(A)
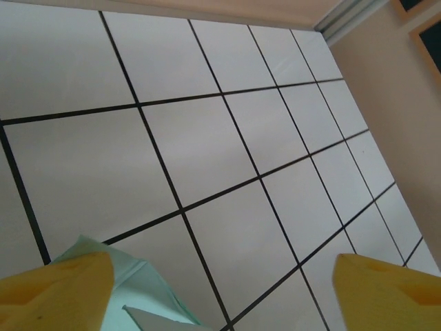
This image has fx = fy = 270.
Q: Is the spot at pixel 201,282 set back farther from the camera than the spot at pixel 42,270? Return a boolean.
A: true
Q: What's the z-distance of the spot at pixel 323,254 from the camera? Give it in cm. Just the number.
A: 30.6
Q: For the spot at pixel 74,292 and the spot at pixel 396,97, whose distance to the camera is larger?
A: spot at pixel 396,97
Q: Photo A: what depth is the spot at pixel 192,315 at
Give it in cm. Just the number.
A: 20.5
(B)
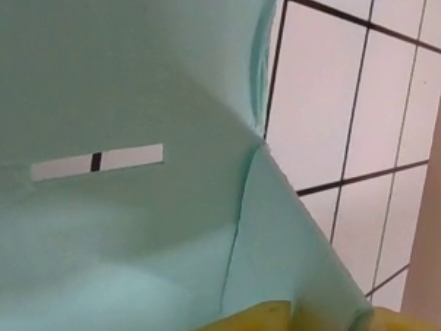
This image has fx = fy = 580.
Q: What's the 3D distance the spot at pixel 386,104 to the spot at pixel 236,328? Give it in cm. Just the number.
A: 33.7
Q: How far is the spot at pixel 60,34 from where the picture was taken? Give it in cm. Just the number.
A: 16.4
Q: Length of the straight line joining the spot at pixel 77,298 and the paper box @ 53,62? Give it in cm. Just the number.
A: 6.8
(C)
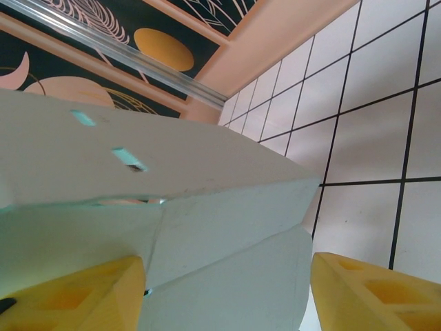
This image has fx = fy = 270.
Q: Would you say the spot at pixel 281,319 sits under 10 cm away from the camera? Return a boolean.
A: false
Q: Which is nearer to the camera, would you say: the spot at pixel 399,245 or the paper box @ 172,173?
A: paper box @ 172,173
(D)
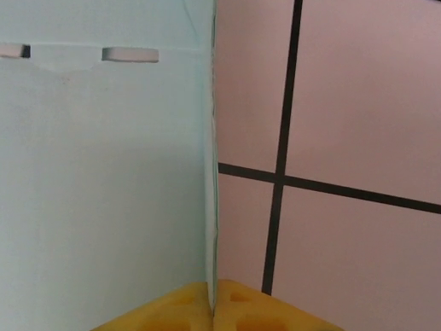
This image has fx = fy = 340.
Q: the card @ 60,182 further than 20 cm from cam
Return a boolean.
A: false
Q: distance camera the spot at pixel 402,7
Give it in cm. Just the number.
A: 15.9
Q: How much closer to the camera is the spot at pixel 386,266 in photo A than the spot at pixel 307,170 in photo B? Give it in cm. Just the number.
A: 24.0
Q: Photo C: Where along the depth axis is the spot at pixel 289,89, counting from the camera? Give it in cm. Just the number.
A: 51.3
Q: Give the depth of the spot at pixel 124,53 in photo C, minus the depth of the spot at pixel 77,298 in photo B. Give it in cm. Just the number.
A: 63.3
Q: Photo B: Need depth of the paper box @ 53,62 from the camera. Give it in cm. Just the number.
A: 16.5
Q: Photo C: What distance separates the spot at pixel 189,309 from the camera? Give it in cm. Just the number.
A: 11.9
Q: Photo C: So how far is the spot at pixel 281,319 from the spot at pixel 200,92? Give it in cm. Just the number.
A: 79.6
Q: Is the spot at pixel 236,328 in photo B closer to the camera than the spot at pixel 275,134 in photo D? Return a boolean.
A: true
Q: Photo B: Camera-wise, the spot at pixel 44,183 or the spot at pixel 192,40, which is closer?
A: spot at pixel 44,183
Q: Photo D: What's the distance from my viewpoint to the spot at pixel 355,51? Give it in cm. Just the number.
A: 14.9
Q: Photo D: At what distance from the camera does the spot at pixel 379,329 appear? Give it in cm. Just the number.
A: 12.7
